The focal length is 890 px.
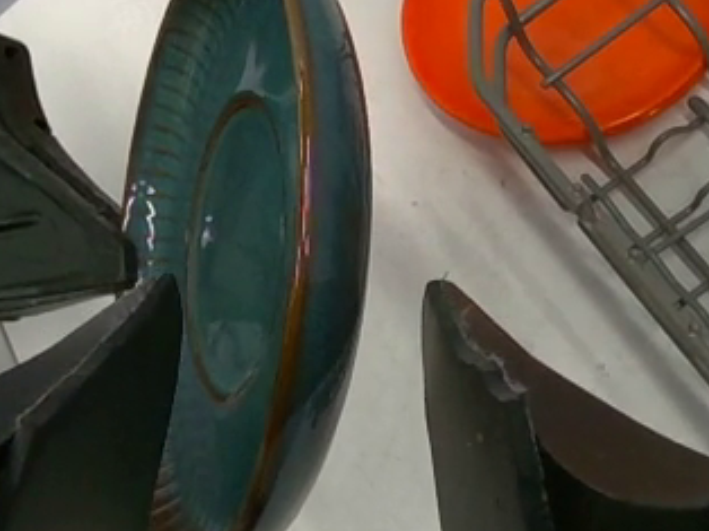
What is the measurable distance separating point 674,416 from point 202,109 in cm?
23.0

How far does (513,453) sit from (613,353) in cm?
30.6

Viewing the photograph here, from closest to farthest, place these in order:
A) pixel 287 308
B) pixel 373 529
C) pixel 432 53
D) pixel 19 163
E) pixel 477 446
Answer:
pixel 477 446 < pixel 287 308 < pixel 19 163 < pixel 373 529 < pixel 432 53

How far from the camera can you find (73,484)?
90 mm

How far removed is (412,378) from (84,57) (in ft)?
1.00

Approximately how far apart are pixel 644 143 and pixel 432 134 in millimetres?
102

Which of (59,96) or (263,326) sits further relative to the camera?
(59,96)

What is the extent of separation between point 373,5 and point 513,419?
1.357 feet

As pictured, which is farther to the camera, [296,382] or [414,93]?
[414,93]

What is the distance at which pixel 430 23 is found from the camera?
1.403 ft

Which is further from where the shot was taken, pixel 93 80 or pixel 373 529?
pixel 93 80

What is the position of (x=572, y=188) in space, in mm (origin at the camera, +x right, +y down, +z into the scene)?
(72, -26, 294)

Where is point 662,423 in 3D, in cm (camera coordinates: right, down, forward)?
(12.1, 6.2, 35.5)

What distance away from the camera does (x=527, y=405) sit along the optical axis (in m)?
0.09

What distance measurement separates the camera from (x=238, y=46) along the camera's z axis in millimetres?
208

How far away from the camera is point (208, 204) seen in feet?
0.76

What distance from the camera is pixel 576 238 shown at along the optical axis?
39.0 centimetres

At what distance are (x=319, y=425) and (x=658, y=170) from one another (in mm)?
276

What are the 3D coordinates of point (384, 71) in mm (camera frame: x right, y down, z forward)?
(16, -101, 455)

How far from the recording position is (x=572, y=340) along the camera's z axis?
1.240ft

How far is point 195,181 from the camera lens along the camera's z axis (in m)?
0.24

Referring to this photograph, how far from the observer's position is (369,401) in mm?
407

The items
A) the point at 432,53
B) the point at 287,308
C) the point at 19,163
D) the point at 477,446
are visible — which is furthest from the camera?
the point at 432,53
